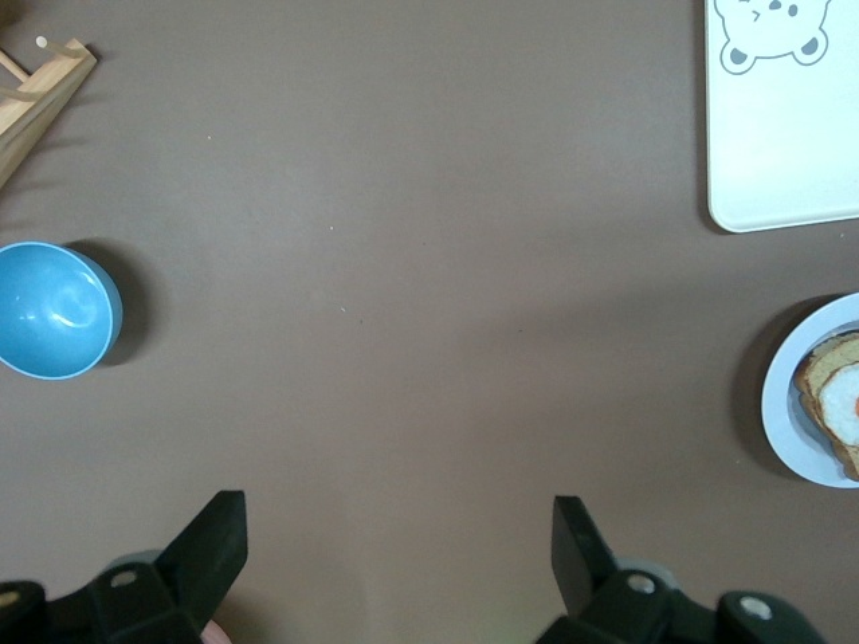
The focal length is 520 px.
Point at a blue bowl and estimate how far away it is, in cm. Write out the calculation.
Position in the image: (61, 305)
Opposite edges: (61, 247), (61, 379)
Size in pixels = 379 - 247 = 132 px
Actual size: about 13.2 cm
Distance from the camera = focal length * actual size / size in pixels = 520 * 13.2 / 132 = 52.0 cm
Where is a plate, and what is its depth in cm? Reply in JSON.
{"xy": [797, 442], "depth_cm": 56.5}
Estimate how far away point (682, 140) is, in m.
0.523
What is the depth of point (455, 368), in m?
0.568
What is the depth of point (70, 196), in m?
0.526
